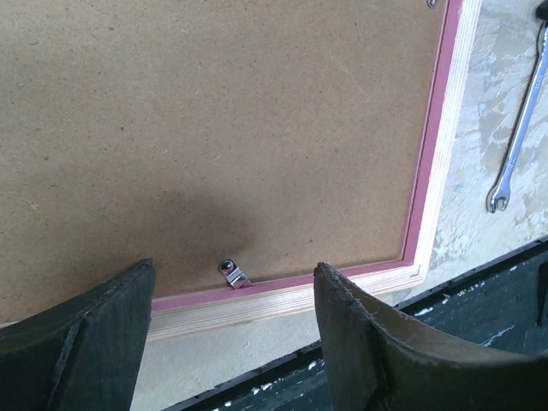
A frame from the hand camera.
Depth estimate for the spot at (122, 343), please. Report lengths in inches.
4.2 in
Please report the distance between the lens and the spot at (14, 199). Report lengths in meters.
0.116 m
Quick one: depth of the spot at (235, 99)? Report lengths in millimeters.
147 mm
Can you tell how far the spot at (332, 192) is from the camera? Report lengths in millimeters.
187 mm
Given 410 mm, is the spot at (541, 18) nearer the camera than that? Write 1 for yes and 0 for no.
1
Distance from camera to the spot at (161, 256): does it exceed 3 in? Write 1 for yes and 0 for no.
1
